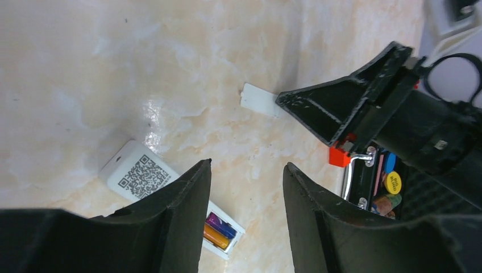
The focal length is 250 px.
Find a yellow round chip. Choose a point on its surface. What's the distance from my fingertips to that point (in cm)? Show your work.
Where the fingertips would meet: pixel (245, 168), depth: about 14.9 cm
Yellow round chip: pixel (392, 183), depth: about 54.8 cm
Ahead = object depth - fingertip depth = 54.8 - 14.9 = 39.9 cm
Right of the fingertips: about 33.2 cm
Down from the fingertips: about 8.6 cm
Straight-line distance = sqrt(ahead^2 + right^2 + down^2) = sqrt(39.9^2 + 33.2^2 + 8.6^2) = 52.6 cm
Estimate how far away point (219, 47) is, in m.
0.217
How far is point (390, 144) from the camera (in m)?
0.211
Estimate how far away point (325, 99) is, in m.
0.238
